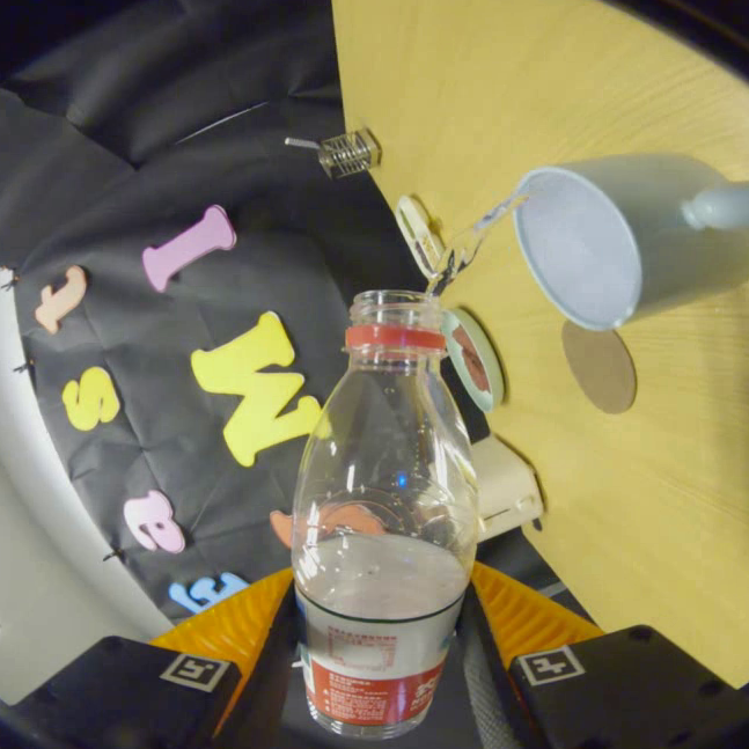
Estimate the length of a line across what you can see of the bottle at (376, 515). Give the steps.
Actual span ≈ 5.6 cm
Opposite edges: (292, 515), (477, 515)
Span in the image = 477 - 292 = 185 px
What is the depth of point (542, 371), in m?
0.410
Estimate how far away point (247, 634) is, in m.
0.090
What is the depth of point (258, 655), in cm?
8.0
